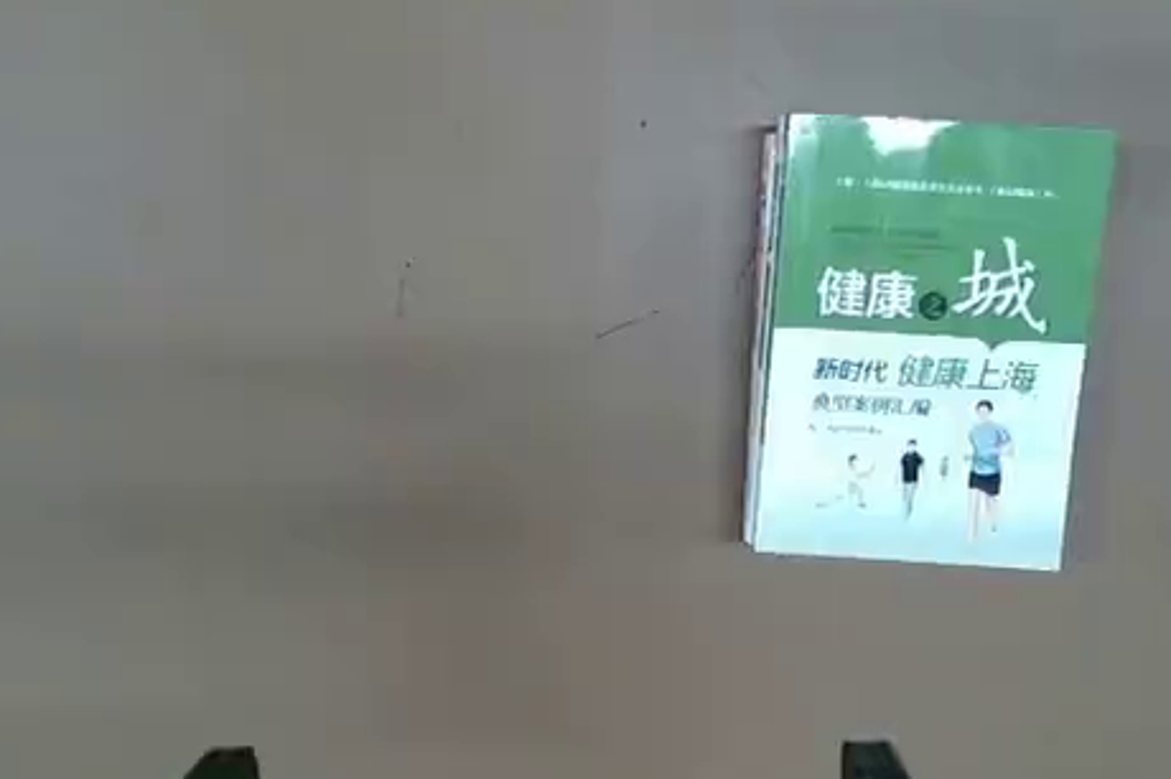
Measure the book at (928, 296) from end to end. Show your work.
True span ~ 24.1 cm
Edge pixels: (912, 561), (940, 119)
Span in pixels = sqrt((940 - 912)**2 + (561 - 119)**2) = 443 px
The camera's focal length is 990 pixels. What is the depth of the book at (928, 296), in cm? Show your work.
Distance = focal length * true span / span in pixels = 990 * 24.1 / 443 = 53.9 cm
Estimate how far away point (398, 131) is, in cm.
55.6
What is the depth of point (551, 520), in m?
0.591
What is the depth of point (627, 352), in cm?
57.5
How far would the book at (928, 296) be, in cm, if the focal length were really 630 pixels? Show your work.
Distance = focal length * true span / span in pixels = 630 * 24.1 / 443 = 34.3 cm
